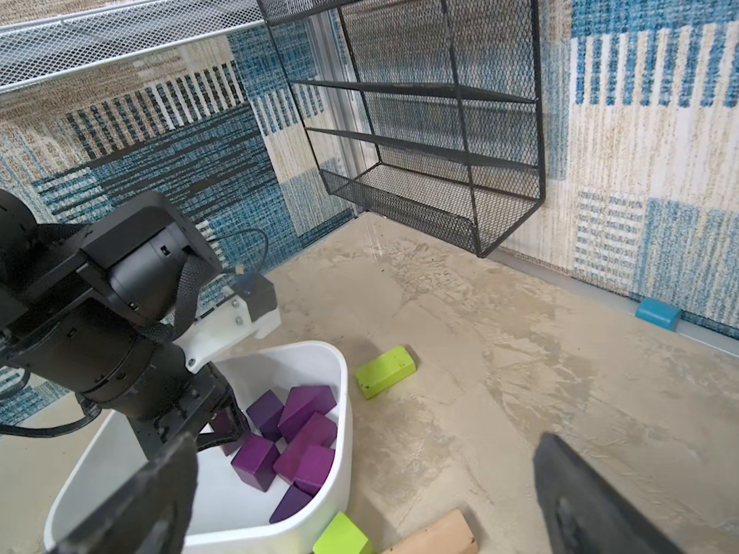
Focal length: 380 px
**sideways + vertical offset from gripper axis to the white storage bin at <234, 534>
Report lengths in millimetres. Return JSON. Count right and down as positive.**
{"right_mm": -91, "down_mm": 189}

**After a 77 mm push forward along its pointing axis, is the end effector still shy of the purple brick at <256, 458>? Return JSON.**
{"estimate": true}

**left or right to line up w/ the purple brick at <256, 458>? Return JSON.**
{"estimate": "left"}

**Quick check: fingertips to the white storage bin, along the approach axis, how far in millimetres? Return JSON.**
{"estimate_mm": 83}

